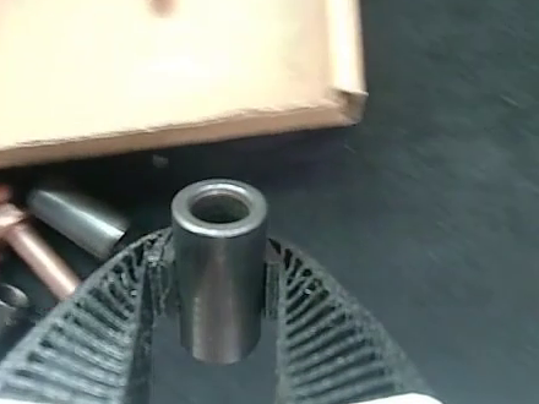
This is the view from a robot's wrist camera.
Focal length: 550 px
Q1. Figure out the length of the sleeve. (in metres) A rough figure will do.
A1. About 0.04 m

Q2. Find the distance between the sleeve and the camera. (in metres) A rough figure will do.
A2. About 0.11 m

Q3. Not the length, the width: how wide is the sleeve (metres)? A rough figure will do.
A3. About 0.02 m

